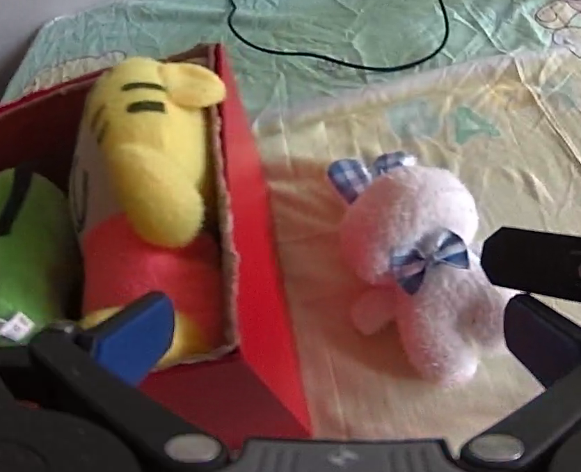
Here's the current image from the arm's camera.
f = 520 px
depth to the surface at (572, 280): 12.9 cm
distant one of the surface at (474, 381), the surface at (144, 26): the surface at (144, 26)
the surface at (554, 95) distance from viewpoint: 37.0 cm
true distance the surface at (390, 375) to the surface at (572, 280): 16.9 cm
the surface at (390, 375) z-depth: 28.2 cm
